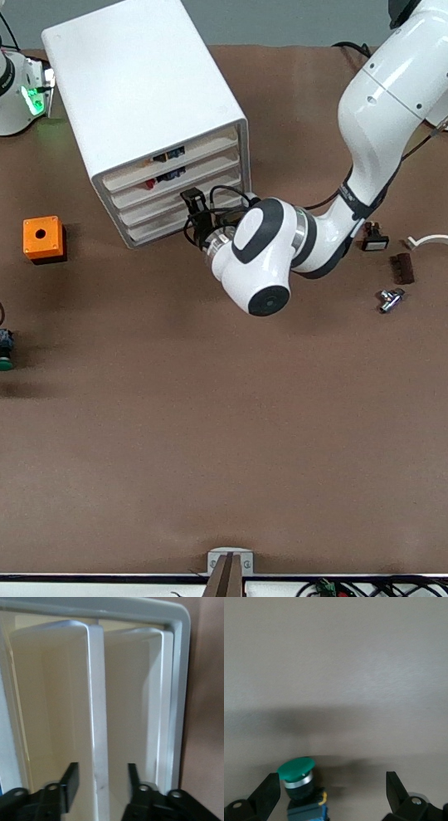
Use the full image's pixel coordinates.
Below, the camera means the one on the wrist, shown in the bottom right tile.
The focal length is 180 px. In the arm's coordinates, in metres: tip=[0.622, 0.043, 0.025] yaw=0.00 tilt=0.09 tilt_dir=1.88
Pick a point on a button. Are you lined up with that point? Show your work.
Button: pixel (297, 776)
Spot straight below the gripper: (335, 764)
Gap right in the picture ≈ -0.033 m
Gap up in the picture ≈ -0.002 m
Picture right, in the arm's axes = (cos(yaw), sin(yaw)) = (cos(0.00), sin(0.00)) = (1.000, 0.000)
Picture up, in the arm's axes = (-sin(yaw), cos(yaw)) = (0.000, 1.000)
Move = gap right × picture right + gap up × picture up = -0.033 × (1.000, 0.000) + (-0.002) × (0.000, 1.000) = (-0.033, -0.002) m
Target = tip + move = (0.622, 0.043) + (-0.033, -0.002) = (0.589, 0.041) m
Distance to move = √((-0.033)² + (-0.002)²) = 0.033 m
Lined up (within 0.02 m)? 0.033 ≥ 0.02, so no
